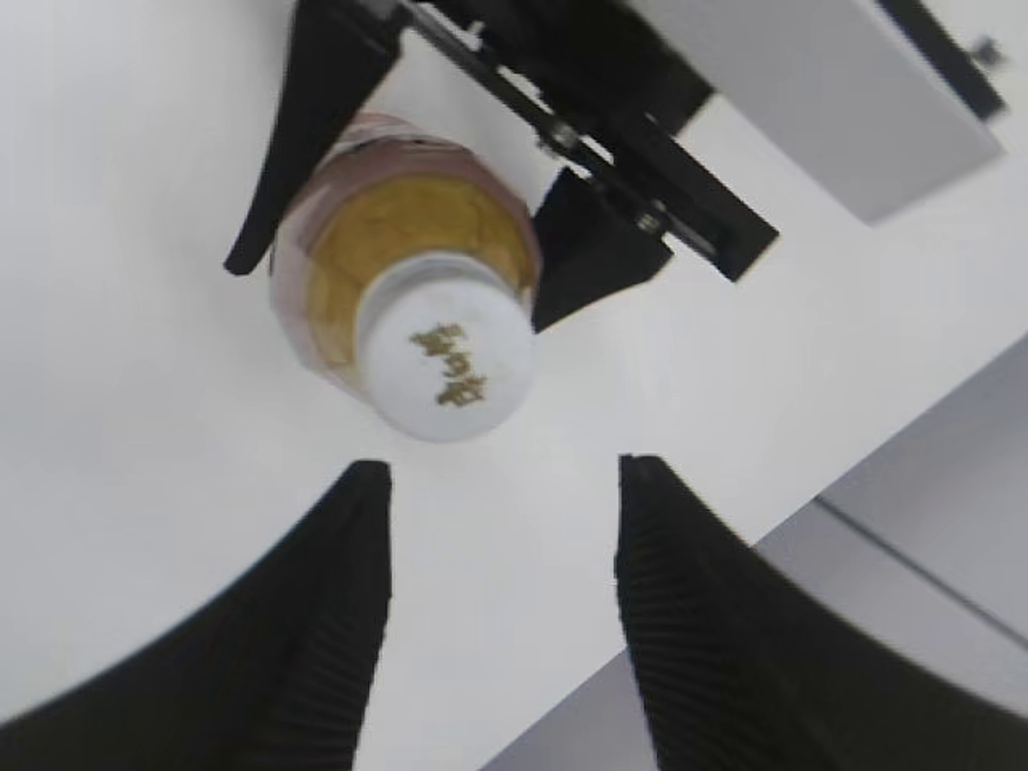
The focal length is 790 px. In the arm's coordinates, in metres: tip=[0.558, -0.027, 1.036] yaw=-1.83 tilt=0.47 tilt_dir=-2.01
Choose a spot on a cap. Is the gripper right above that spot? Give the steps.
Cap: pixel (445, 362)
Spot straight below the gripper: (421, 409)
Gap right in the image ≈ 0.006 m
Gap up in the image ≈ 0.009 m
Image right, in the arm's axes = (cos(yaw), sin(yaw)) = (cos(-1.83), sin(-1.83)) = (-0.256, -0.967)
Image up, in the arm's axes = (-sin(yaw), cos(yaw)) = (0.967, -0.256)
Move = gap right × image right + gap up × image up = 0.006 × (-0.256, -0.967) + 0.009 × (0.967, -0.256) = (0.007, -0.008) m
Goal = tip + move = (0.558, -0.027) + (0.007, -0.008) = (0.565, -0.035) m
Length of the move = √(0.007² + (-0.008)²) = 0.011 m
Lined up (within 0.02 m)? 0.011 < 0.02, so yes
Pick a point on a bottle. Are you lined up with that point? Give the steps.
Bottle: pixel (347, 243)
Spot straight below the gripper: (421, 409)
Gap right in the image ≈ 0.004 m
Gap up in the image ≈ 0.015 m
Image right, in the arm's axes = (cos(yaw), sin(yaw)) = (cos(-1.83), sin(-1.83)) = (-0.256, -0.967)
Image up, in the arm's axes = (-sin(yaw), cos(yaw)) = (0.967, -0.256)
Move = gap right × image right + gap up × image up = 0.004 × (-0.256, -0.967) + 0.015 × (0.967, -0.256) = (0.013, -0.008) m
Goal = tip + move = (0.558, -0.027) + (0.013, -0.008) = (0.571, -0.035) m
Length of the move = √(0.013² + (-0.008)²) = 0.015 m
Lined up (within 0.02 m)? 0.015 < 0.02, so yes
